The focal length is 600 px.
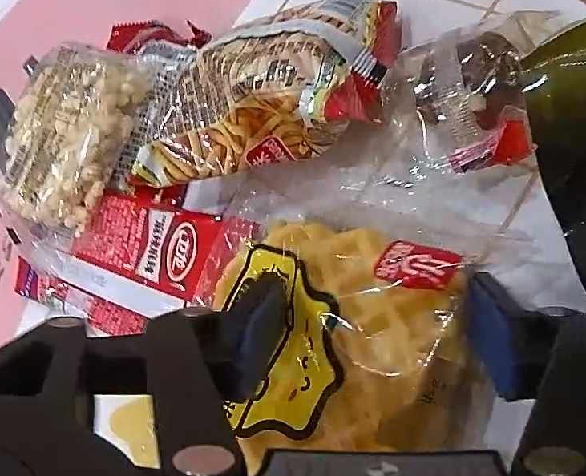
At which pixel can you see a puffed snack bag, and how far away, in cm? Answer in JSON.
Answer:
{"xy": [66, 131], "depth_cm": 23.8}

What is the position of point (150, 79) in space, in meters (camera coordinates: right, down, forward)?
(-0.063, -0.067, 0.248)

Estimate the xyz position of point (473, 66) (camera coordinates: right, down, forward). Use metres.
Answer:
(0.052, -0.049, 0.162)

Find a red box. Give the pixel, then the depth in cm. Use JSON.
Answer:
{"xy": [154, 260], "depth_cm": 22.1}

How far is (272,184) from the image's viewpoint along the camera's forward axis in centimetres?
21.7

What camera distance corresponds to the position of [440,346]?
0.474ft

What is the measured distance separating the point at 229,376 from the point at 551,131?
0.084m

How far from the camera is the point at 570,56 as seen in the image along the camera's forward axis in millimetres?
118

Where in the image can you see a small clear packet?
(466, 99)

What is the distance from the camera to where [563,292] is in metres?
0.153

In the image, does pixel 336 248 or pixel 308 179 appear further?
pixel 308 179

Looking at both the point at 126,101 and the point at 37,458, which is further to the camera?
the point at 126,101

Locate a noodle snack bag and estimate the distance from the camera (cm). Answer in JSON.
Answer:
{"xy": [266, 99], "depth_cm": 18.3}

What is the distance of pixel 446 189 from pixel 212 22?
0.166m

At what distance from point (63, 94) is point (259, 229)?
113mm

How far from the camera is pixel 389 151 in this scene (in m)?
0.188

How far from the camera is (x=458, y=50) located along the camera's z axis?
0.168 metres

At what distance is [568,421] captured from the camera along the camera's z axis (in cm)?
6.8

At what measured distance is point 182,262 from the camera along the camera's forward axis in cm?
21.4

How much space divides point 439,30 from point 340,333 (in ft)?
0.408

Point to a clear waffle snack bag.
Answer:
(378,332)

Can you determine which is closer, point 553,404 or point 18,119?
point 553,404
